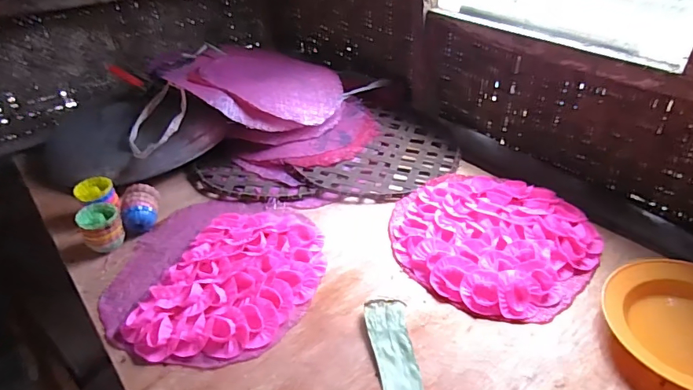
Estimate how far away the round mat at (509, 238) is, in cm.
76.9
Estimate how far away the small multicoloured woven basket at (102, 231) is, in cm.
78.1
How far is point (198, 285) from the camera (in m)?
0.718
